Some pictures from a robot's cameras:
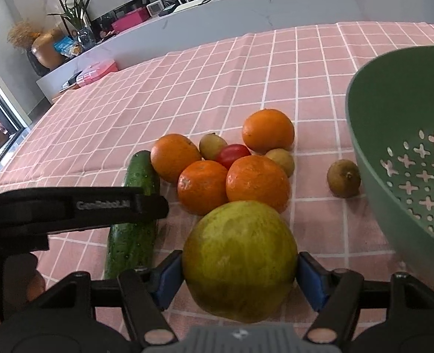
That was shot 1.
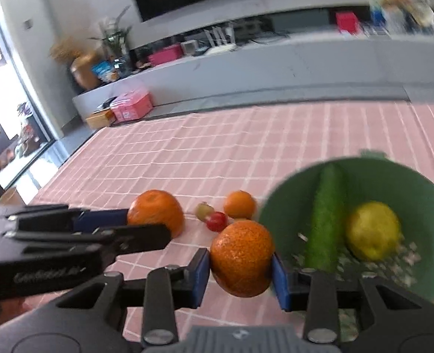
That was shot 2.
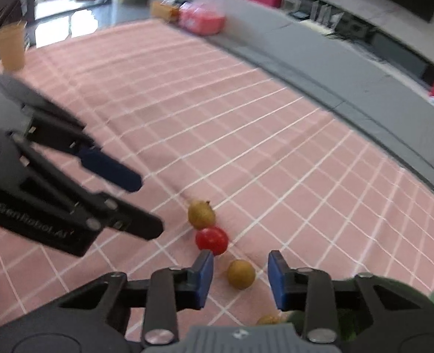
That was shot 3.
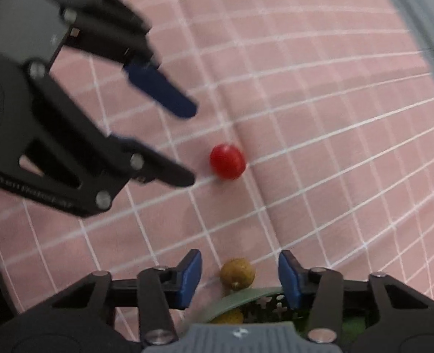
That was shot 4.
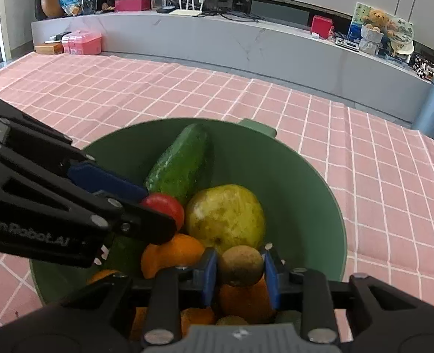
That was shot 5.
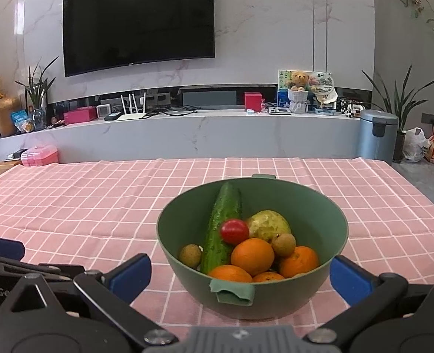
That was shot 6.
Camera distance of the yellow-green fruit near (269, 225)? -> 295mm from the camera.
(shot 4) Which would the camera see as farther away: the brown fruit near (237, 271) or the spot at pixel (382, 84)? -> Looks like the spot at pixel (382, 84).
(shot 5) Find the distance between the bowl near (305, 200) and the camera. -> Its depth is about 192mm.
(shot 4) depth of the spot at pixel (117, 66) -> Around 227mm.
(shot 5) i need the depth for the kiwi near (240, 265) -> 137mm.
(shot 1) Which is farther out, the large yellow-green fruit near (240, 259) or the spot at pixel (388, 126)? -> The more distant is the spot at pixel (388, 126).
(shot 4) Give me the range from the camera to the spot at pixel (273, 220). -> 230mm from the camera.
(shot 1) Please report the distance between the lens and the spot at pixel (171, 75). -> Looks like 457mm.
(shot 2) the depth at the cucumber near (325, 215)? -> I'd say 253mm.
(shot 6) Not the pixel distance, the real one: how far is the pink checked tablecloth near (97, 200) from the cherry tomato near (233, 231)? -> 337mm or so.
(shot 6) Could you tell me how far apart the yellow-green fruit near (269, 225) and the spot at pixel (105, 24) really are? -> They're about 2037mm apart.
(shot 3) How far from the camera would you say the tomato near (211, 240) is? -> About 235mm from the camera.
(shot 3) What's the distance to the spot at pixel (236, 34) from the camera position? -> The camera is 1802mm from the spot at pixel (236, 34).
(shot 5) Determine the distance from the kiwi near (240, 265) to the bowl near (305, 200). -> roughly 81mm
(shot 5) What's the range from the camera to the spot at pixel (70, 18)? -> The camera is 1767mm from the spot at pixel (70, 18).
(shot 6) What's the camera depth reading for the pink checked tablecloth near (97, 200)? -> That's 503mm.
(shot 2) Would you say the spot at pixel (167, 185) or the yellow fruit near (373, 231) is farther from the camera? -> The spot at pixel (167, 185) sits farther back.
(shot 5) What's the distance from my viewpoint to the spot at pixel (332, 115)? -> About 426mm from the camera.
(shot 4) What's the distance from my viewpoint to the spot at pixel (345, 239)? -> Around 240mm.
